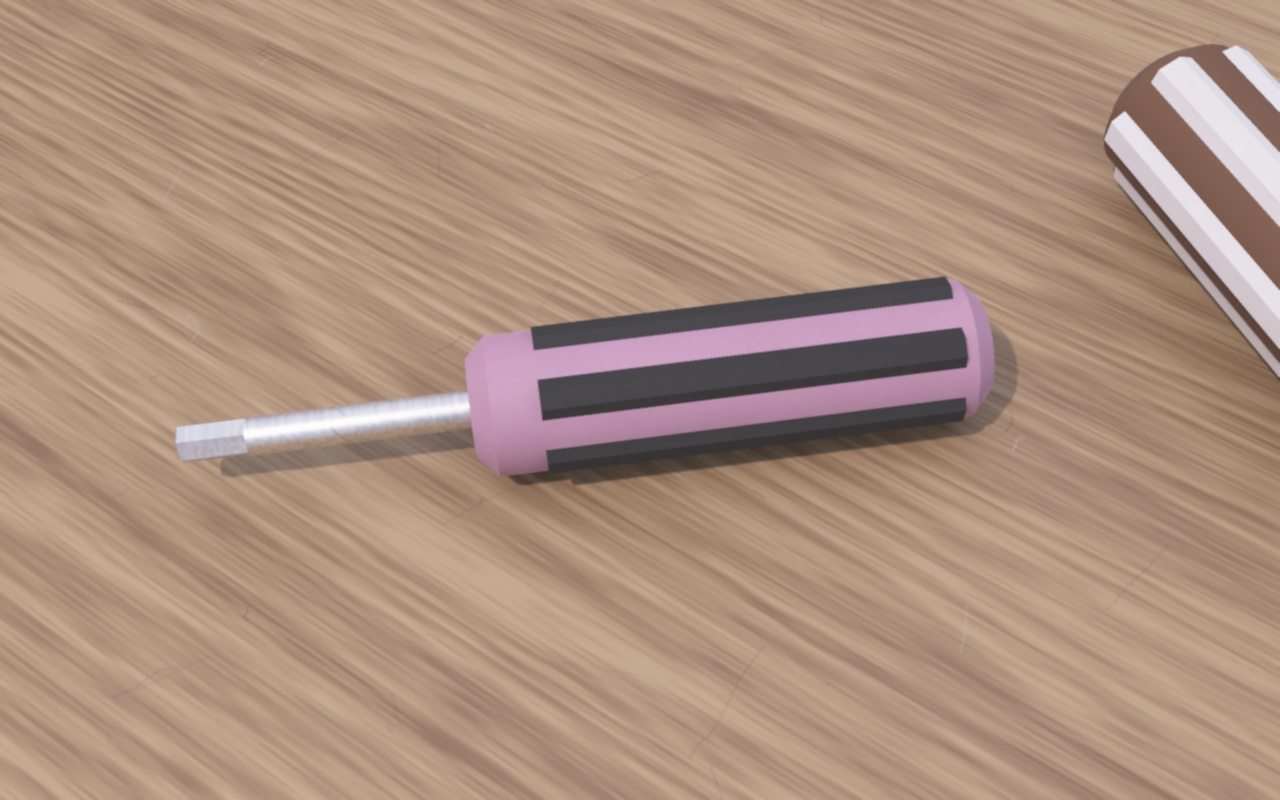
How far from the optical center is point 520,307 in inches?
10.35

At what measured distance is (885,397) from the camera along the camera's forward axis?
23.2cm

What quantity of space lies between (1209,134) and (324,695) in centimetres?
15.5

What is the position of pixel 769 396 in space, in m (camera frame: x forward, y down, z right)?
(0.230, -0.001, 0.018)

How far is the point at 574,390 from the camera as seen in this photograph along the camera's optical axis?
22.6 cm

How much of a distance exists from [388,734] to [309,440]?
4.4 cm

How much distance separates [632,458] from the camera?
232 mm

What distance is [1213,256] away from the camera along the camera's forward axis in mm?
245

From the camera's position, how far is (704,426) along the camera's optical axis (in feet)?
0.757

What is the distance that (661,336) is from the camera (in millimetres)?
231

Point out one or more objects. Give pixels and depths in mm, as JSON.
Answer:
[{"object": "screwdriver", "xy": [676, 383], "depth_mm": 227}]

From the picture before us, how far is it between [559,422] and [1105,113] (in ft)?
0.405

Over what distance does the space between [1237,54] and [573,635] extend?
0.458 ft

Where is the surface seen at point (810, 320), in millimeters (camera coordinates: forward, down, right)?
(232, -11, 24)

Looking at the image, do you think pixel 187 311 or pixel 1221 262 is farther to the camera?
pixel 187 311

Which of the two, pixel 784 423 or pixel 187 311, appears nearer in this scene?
pixel 784 423

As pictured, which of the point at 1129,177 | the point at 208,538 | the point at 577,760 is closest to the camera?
the point at 577,760

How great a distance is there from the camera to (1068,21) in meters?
0.302
